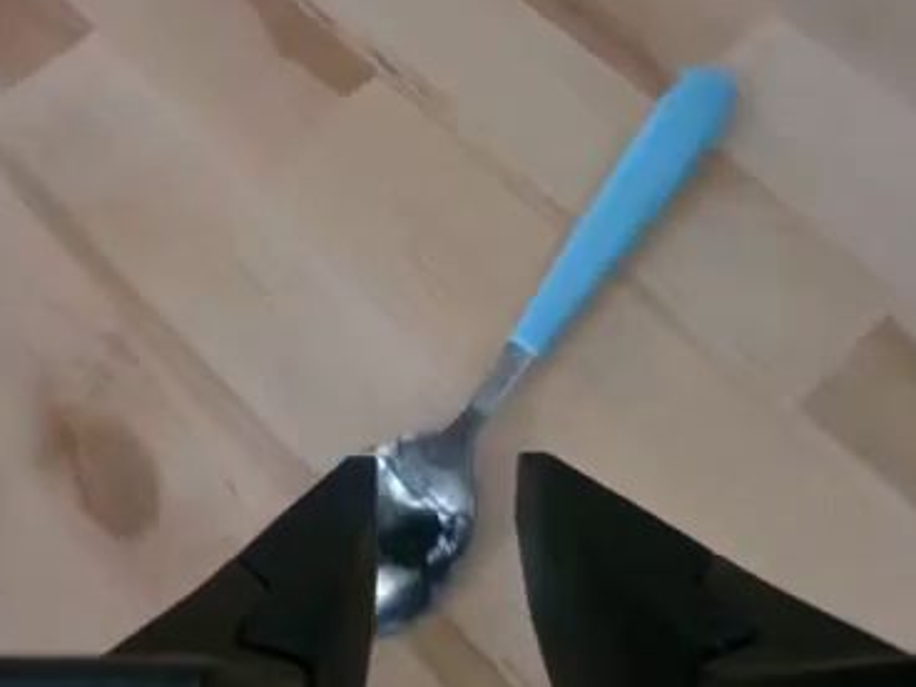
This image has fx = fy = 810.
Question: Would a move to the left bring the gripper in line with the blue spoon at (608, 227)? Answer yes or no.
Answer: no

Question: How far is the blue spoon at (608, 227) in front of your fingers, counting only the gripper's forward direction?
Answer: roughly 8 cm

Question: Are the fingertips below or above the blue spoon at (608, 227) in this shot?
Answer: below

